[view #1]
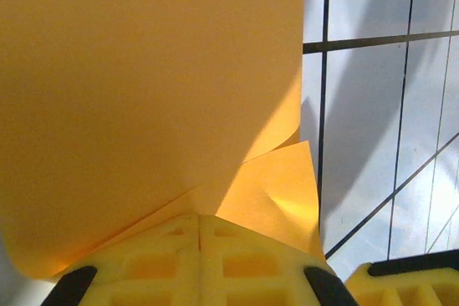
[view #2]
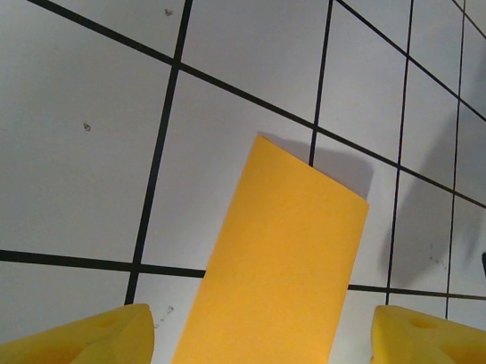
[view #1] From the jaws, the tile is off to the right as seen in the photo.
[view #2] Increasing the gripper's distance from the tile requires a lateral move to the right.
